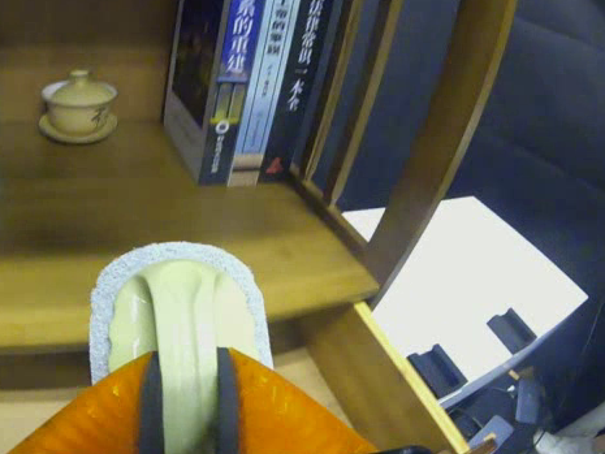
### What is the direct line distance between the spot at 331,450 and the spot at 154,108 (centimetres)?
53.9 centimetres

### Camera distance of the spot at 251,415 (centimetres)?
10.3 centimetres

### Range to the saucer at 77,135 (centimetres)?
41.0 centimetres

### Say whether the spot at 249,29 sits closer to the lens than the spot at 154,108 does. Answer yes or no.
yes

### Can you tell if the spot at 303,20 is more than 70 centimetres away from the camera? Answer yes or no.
no

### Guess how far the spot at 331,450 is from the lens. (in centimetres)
8.7 centimetres

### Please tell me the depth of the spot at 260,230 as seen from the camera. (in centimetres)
38.5 centimetres

